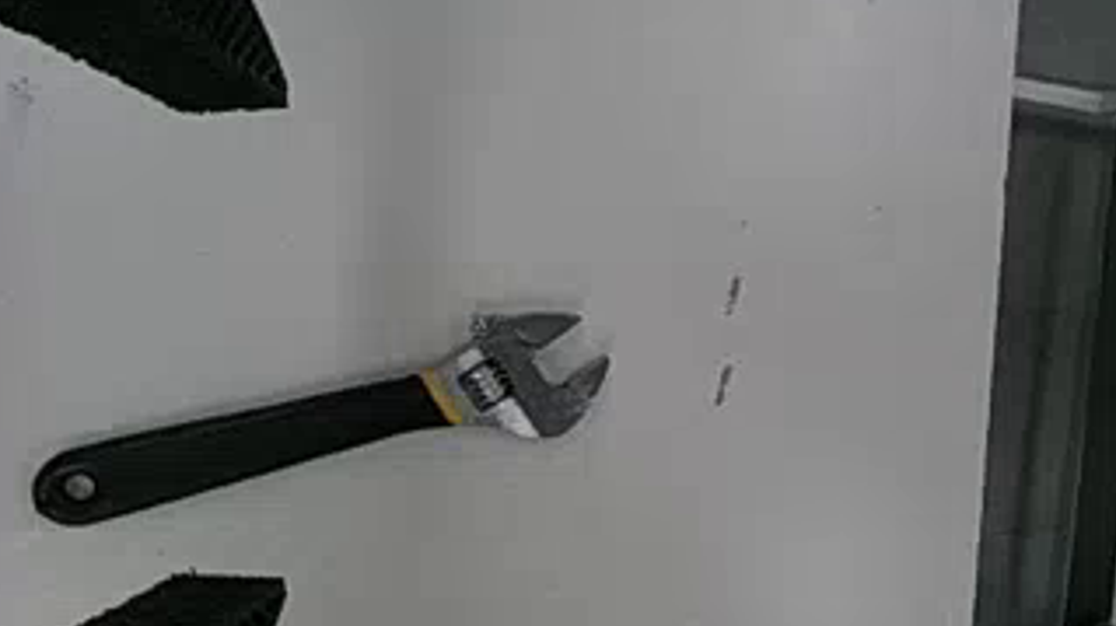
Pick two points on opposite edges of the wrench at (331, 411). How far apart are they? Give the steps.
Actual size ~ 19.0 cm
Endpoints: (42, 466), (610, 360)
Size in pixels = sqrt((610 - 42)**2 + (466 - 360)**2) = 578 px
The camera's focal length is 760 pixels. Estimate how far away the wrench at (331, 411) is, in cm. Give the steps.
Depth = focal length * actual size / size in pixels = 760 * 19.0 / 578 = 25.0 cm
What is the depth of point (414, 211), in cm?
26.9
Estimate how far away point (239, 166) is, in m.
0.251
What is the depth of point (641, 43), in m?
0.287
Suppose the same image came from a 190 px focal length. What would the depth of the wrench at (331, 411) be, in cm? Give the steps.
Depth = focal length * actual size / size in pixels = 190 * 19.0 / 578 = 6.2 cm
